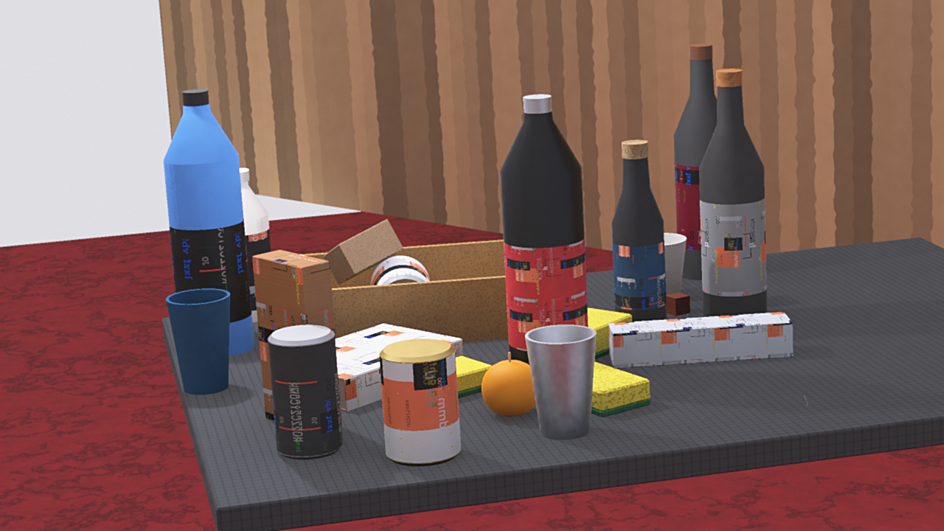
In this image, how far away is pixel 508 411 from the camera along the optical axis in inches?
80.19

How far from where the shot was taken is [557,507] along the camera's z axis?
4027mm

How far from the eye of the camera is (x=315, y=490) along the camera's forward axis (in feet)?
6.127

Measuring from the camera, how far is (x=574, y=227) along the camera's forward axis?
2.124 meters

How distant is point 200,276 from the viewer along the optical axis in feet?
7.598

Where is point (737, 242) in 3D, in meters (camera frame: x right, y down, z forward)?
(0.309, -0.027, 2.311)

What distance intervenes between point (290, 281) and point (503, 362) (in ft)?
0.772

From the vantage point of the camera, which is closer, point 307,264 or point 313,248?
point 307,264

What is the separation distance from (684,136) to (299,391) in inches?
31.58

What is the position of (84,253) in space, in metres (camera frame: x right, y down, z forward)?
(-1.291, -0.041, 6.611)

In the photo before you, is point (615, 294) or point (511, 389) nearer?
point (511, 389)

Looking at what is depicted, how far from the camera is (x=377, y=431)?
6.673 feet

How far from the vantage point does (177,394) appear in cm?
495.4

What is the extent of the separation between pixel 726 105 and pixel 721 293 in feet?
0.721

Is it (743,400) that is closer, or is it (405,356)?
(405,356)

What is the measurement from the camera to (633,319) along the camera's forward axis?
229.5 cm

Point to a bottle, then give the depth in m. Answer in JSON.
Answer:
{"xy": [208, 214], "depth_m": 2.299}

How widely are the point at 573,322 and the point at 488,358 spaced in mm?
167
